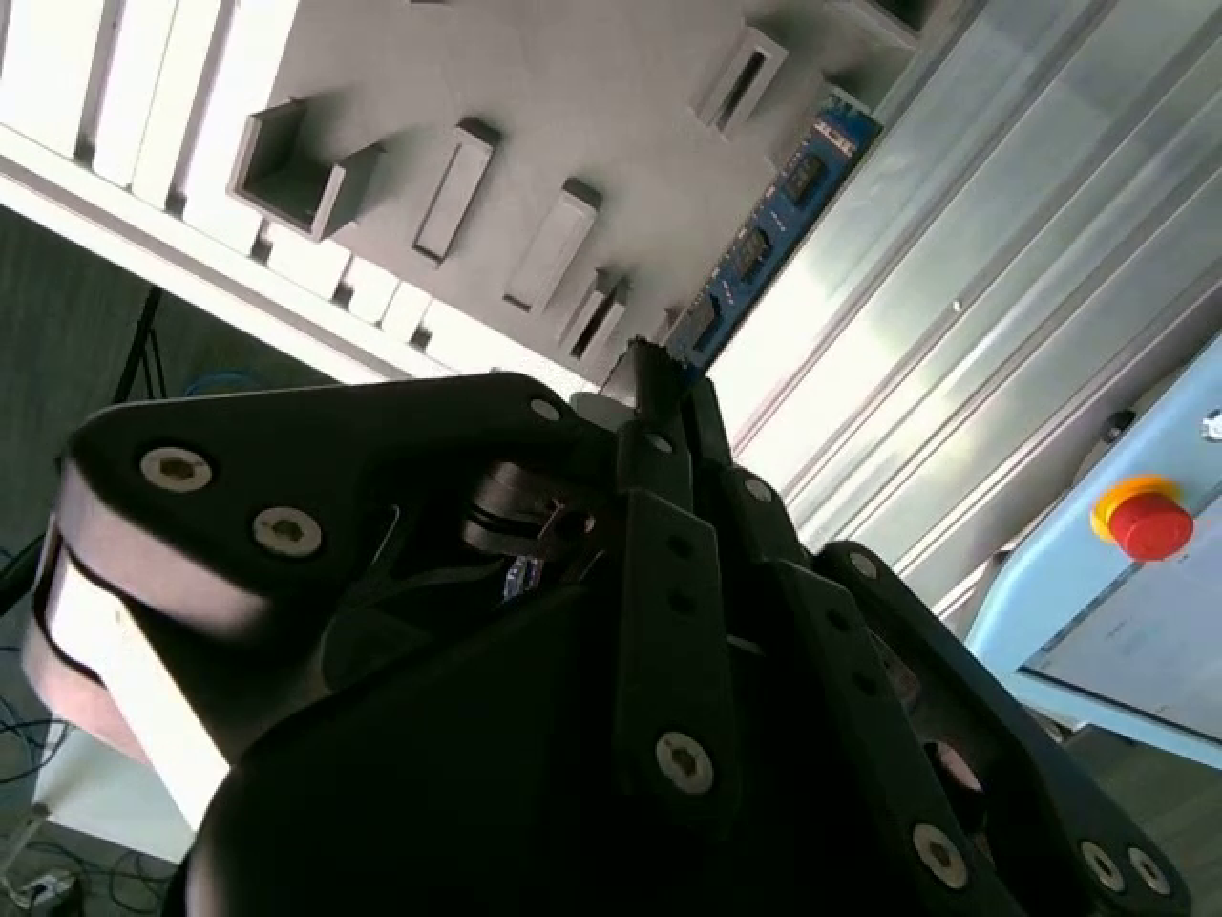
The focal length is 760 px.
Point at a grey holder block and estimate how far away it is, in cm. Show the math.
Position in the image: (745, 77)
Edges: (719, 68), (761, 96)
Size in pixels = sqrt((761 - 719)**2 + (96 - 68)**2) = 50 px
Actual size ~ 1.7 cm
Depth = focal length * actual size / size in pixels = 760 * 1.7 / 50 = 25.8 cm
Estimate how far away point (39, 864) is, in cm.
213.5
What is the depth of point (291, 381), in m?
1.298
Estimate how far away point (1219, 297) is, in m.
0.324
